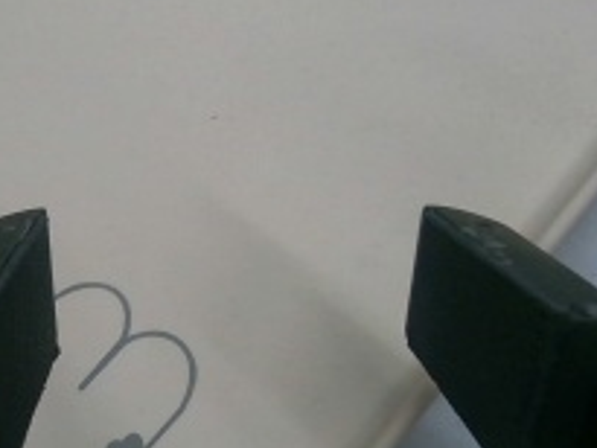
Please tell me the depth of pixel (91, 318) as seen from the camera. Answer: about 146 millimeters
What distance is there between the tray @ (272, 109) and pixel (537, 13)? Answer: about 69 millimeters
Where along the depth axis is the tray @ (272, 109), counting from the camera? Answer: about 171 millimeters
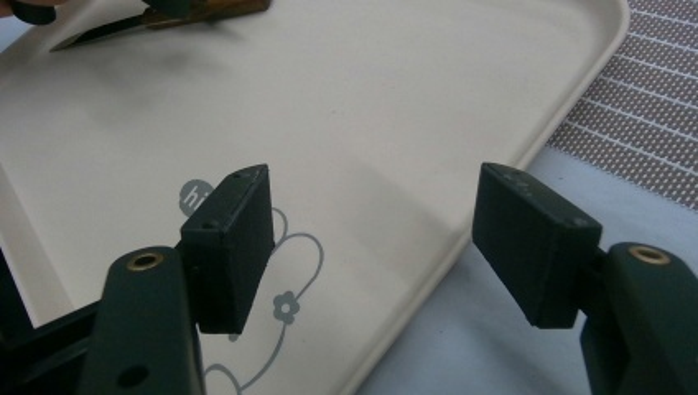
Please tell me the depth of the cream tray @ (395, 99) as seen from the camera. Answer: about 165 millimeters
What distance is there between the cream tray @ (395, 99) and the knife @ (155, 18)? Answer: about 205 millimeters
Where along the depth axis is the knife @ (155, 18), counting from the camera? Answer: about 258 millimeters
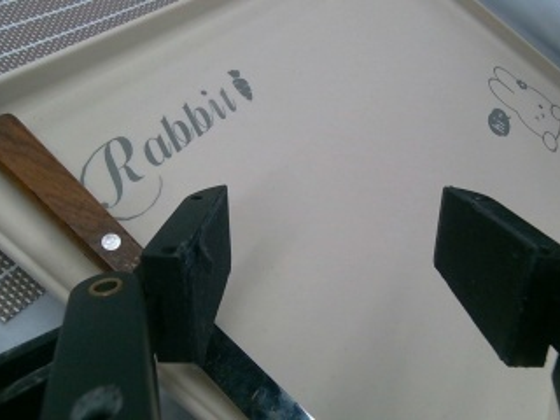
Please tell me the depth of pixel (525, 359) as seen from the camera. Answer: about 74 millimeters
What distance is there between the knife @ (56, 193) and pixel (242, 189)? Answer: about 69 millimeters
Where along the depth axis is the knife @ (56, 193), counting from the camera? Answer: about 129 millimeters
